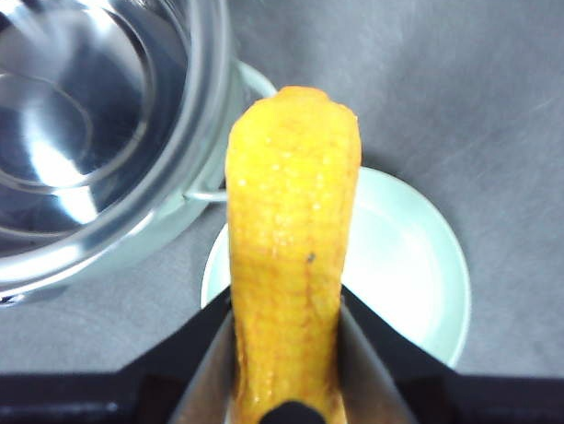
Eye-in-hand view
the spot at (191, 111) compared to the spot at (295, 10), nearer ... The spot at (191, 111)
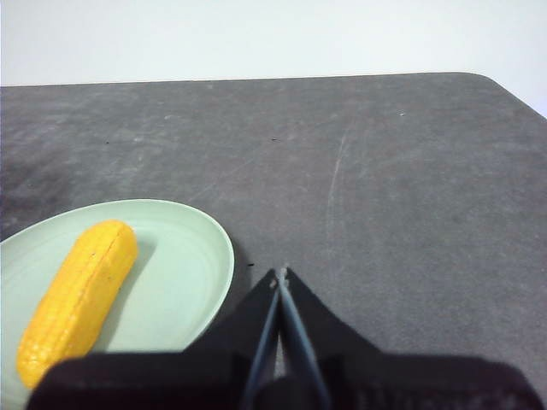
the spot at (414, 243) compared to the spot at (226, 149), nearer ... The spot at (414, 243)
